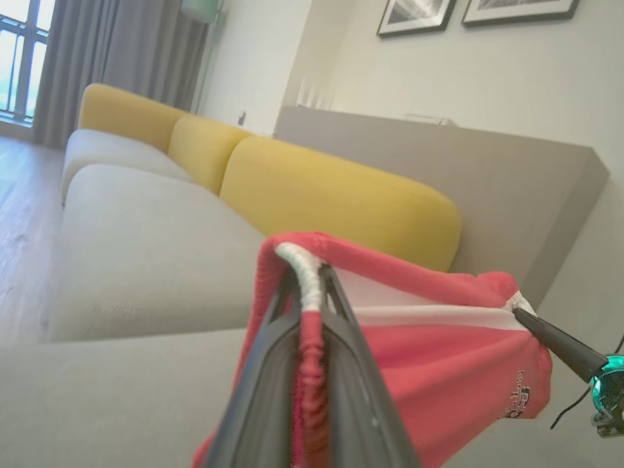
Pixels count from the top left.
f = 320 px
**Question:** The surface at <470, 119> vs the surface at <588, 253>, which is nearer the lens?
A) the surface at <470, 119>
B) the surface at <588, 253>
**Answer:** B

**Question:** Compared with the surface at <2, 235>, is the surface at <58, 126> closer to the camera?
A) Yes
B) No
**Answer:** B

**Question:** I'd like to know how much farther the surface at <123, 174> is than the surface at <80, 322> from where the camera is.
A) 2635 millimeters
B) 360 millimeters
C) 1357 millimeters
D) 699 millimeters
**Answer:** D

**Question:** Depth estimate for the surface at <47, 19>, please.
A) 2616 millimeters
B) 1274 millimeters
**Answer:** A

**Question:** What distance separates the surface at <588, 253> from the surface at <470, 119>?
A) 923 millimeters
B) 441 millimeters
C) 638 millimeters
D) 1335 millimeters
**Answer:** C

